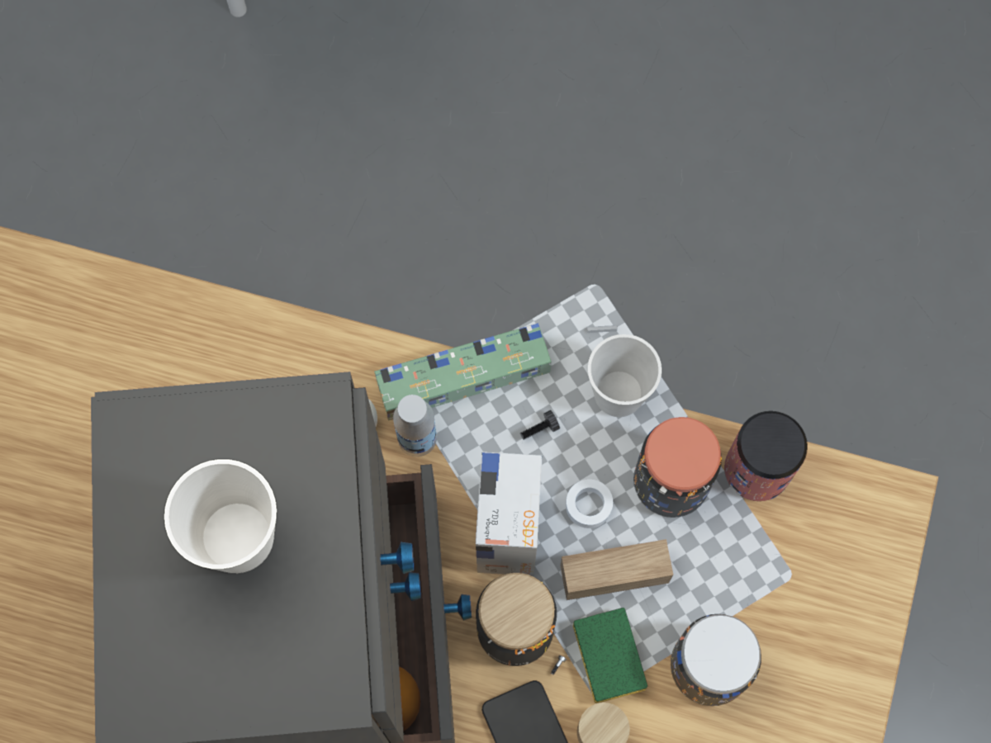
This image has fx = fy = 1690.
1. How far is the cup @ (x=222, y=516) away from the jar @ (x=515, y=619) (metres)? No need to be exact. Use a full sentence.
The distance separating the cup @ (x=222, y=516) and the jar @ (x=515, y=619) is roughly 0.4 meters.
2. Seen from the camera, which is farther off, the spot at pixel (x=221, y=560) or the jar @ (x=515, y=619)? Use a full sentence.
When the spot at pixel (x=221, y=560) and the jar @ (x=515, y=619) are compared by camera distance, the farther is the jar @ (x=515, y=619).
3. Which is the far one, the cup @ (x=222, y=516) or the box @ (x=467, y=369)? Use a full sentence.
Of the pair the cup @ (x=222, y=516) and the box @ (x=467, y=369), the one farther out is the box.
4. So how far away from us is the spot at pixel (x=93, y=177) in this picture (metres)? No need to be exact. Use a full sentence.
The estimated depth of the spot at pixel (x=93, y=177) from the camera is 2.7 meters.
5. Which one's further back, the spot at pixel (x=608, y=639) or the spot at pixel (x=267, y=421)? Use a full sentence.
Given the spot at pixel (x=608, y=639) and the spot at pixel (x=267, y=421), the farther one from the lens is the spot at pixel (x=608, y=639).
